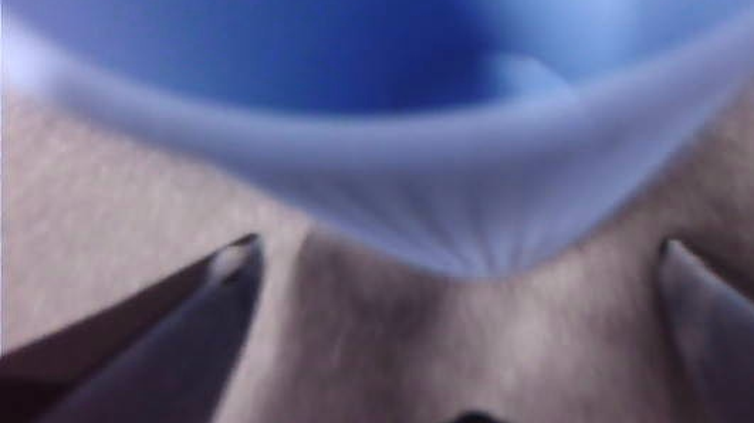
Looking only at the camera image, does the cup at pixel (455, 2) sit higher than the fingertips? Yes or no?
yes
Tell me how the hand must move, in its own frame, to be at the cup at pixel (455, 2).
left by 0.1 in, up by 1.9 in, forward by 0.7 in
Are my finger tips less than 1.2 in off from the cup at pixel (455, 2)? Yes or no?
no
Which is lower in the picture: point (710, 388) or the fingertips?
point (710, 388)
